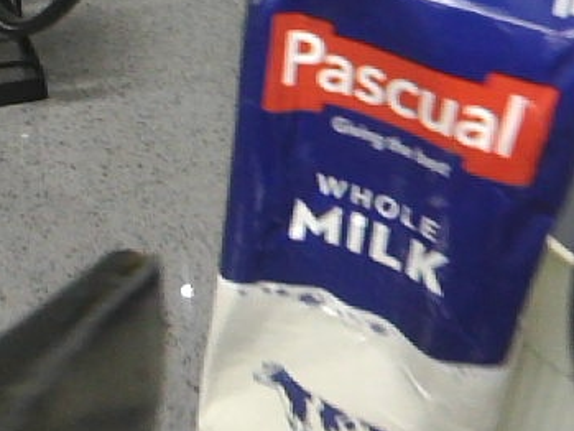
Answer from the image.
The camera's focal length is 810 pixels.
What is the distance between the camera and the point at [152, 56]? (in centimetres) 48.2 cm.
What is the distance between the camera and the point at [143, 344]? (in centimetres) 9.2 cm.
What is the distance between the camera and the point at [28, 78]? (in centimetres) 44.2 cm.
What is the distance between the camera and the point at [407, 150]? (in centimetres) 15.6 cm.
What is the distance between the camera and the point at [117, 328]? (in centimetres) 9.2 cm.
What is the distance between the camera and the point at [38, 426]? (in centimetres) 7.3 cm.
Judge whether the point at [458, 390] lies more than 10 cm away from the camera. Yes.
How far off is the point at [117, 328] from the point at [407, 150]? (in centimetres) 8.0 cm.
